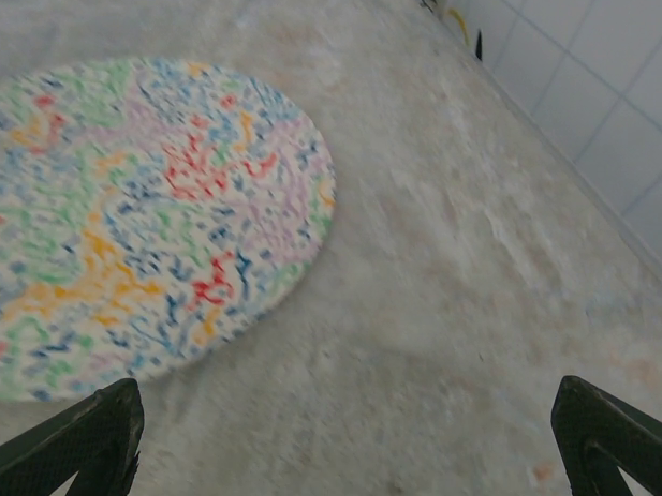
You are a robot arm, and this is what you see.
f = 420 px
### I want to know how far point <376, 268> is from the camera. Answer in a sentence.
The distance from the camera to point <376, 268> is 0.230 meters.

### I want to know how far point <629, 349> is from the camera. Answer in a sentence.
The distance from the camera to point <629, 349> is 0.211 meters.

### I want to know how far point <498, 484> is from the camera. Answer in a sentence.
The distance from the camera to point <498, 484> is 0.169 meters.

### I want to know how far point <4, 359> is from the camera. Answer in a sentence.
The distance from the camera to point <4, 359> is 0.179 meters.

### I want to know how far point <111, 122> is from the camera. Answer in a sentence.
The distance from the camera to point <111, 122> is 0.281 meters.

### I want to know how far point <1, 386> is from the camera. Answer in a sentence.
The distance from the camera to point <1, 386> is 0.170 meters.

